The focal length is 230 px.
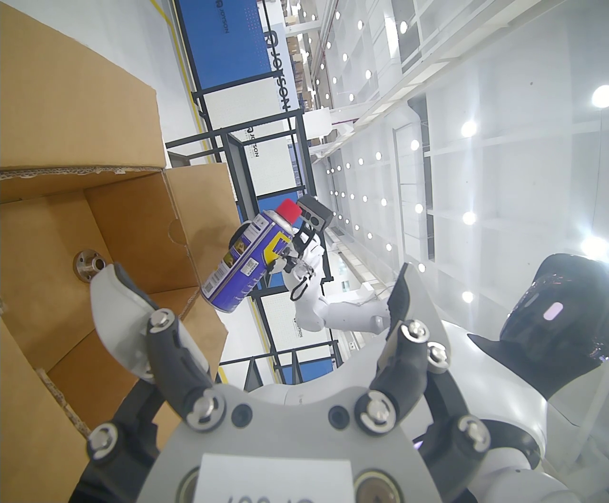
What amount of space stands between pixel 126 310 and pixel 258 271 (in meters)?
0.252

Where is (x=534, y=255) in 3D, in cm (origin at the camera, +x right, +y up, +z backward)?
(428.0, 0.0, -372.9)

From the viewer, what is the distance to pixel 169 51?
7.239 feet

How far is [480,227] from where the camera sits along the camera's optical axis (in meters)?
4.473

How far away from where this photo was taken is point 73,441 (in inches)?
6.06

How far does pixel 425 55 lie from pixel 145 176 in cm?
613.9

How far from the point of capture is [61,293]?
31.1 cm

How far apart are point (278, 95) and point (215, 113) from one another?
80.5 cm

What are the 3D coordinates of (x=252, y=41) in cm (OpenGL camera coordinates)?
(-44.6, 246.9, -250.0)

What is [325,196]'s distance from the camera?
25.210 ft

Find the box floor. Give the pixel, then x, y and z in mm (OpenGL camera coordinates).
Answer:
[44, 254], at (-343, 1, -295)

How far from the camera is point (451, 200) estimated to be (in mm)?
4981

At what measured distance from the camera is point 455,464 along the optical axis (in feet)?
0.188

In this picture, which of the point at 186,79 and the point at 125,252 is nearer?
the point at 125,252

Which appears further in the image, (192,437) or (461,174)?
(461,174)

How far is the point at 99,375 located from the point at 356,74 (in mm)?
7772

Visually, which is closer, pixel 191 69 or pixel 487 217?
pixel 191 69

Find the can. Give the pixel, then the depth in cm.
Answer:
(249, 258), 32.7 cm

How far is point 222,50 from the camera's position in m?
2.516
